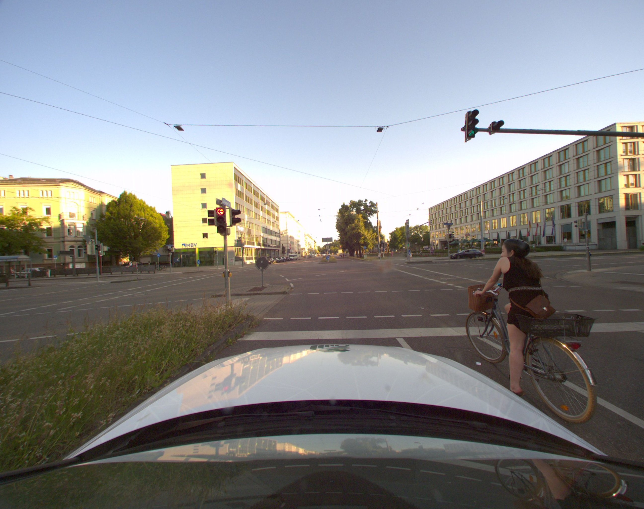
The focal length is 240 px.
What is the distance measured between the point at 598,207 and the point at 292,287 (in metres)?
66.7

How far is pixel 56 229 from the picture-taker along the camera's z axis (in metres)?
43.9

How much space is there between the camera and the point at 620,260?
63.2ft

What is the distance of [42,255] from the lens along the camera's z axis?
43417 millimetres

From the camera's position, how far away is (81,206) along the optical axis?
46349mm

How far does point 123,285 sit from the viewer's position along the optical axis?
17.6 m

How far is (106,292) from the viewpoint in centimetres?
1435

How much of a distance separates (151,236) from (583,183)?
90292 millimetres

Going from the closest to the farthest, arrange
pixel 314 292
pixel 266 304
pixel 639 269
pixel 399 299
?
pixel 266 304
pixel 399 299
pixel 314 292
pixel 639 269

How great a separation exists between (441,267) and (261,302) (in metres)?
16.7

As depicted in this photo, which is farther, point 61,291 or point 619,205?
point 619,205

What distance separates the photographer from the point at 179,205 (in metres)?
53.7

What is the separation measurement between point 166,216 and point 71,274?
173 feet

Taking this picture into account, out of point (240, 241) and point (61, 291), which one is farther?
point (240, 241)

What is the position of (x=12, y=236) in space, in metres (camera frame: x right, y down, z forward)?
(-48.04, -2.44, 36.80)

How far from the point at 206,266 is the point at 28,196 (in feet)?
107

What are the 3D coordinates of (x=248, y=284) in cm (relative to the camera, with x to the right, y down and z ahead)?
(-454, 180, 1406)

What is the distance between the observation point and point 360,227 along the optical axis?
191 feet

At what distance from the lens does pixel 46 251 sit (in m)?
42.0

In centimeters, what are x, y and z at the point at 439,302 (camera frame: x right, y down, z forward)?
(350, 151, 748)

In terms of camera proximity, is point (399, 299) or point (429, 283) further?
point (429, 283)

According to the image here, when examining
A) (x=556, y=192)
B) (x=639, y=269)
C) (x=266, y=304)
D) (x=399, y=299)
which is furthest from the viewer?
(x=556, y=192)

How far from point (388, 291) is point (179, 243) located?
56233mm
